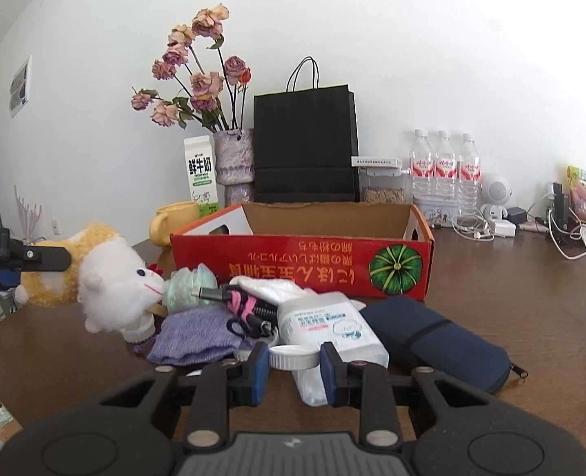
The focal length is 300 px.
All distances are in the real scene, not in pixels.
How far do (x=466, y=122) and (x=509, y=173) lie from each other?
7.01 inches

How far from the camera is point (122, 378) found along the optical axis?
0.703 feet

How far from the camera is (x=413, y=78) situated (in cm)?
67.6

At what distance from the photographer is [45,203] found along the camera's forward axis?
133.7 centimetres

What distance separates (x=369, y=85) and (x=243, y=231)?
0.514m

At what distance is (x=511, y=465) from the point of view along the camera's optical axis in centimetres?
3.3

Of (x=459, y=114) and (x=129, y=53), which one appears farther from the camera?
(x=129, y=53)

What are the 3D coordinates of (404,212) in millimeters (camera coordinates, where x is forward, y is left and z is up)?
(506, -194, 47)

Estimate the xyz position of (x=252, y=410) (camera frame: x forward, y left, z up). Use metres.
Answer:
(0.185, 0.028, -0.118)

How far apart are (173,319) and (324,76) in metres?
0.742

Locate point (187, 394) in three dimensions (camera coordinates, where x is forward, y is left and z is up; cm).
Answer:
(8.0, 3.3, -4.7)

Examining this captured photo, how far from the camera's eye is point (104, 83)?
987 mm

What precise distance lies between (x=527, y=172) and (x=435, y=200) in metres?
0.333

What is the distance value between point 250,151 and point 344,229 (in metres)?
0.370

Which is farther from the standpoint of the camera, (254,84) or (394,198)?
(254,84)

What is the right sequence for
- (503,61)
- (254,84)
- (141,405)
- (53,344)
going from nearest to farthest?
1. (141,405)
2. (53,344)
3. (503,61)
4. (254,84)

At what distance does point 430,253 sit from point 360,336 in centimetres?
15.1

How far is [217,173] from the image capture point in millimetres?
798

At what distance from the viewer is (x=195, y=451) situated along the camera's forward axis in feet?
0.152

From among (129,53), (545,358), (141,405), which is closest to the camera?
(141,405)

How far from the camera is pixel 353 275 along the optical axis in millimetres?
329

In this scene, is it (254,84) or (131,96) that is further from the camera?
(131,96)

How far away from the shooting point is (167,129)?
949 millimetres
